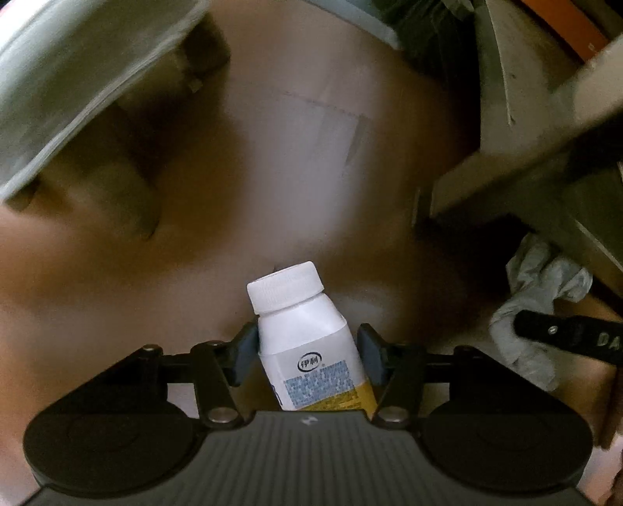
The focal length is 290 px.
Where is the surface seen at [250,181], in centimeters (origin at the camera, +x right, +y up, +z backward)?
(-4.3, 5.8, -21.0)

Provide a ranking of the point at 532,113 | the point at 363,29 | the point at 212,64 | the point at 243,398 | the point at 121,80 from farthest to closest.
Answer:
the point at 363,29 → the point at 212,64 → the point at 243,398 → the point at 532,113 → the point at 121,80

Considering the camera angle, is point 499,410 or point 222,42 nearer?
point 499,410

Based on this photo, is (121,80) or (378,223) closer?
(121,80)

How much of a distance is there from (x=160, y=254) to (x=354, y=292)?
14.4cm

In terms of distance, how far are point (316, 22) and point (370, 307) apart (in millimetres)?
303

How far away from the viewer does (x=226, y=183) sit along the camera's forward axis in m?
0.207

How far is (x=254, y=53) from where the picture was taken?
0.229 metres

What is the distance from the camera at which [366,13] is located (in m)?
0.257

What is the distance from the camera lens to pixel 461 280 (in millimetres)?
220

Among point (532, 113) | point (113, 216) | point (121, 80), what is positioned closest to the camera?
point (121, 80)

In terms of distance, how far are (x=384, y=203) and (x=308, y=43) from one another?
0.613 ft

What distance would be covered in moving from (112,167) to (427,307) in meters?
0.239

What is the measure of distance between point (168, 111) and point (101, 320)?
0.183m

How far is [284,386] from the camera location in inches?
5.33

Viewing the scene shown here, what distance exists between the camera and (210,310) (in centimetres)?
19.3

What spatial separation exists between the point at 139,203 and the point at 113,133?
2.16 inches

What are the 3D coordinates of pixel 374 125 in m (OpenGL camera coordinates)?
(0.058, 0.116, -0.231)

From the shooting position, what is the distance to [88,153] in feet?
0.371

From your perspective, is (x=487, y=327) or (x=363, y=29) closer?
(x=487, y=327)

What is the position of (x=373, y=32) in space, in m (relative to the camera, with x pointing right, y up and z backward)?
(0.074, 0.258, -0.252)

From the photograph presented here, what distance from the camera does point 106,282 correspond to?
7.29 inches

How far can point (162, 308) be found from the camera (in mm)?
189
